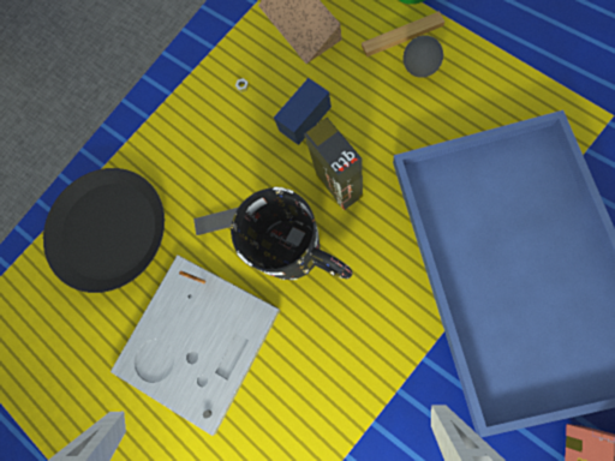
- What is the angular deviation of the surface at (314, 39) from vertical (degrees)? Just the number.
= 61
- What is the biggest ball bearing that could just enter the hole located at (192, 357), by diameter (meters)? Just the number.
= 0.013
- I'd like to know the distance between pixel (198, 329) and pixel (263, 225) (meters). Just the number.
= 0.125
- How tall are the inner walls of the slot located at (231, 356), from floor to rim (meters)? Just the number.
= 0.005
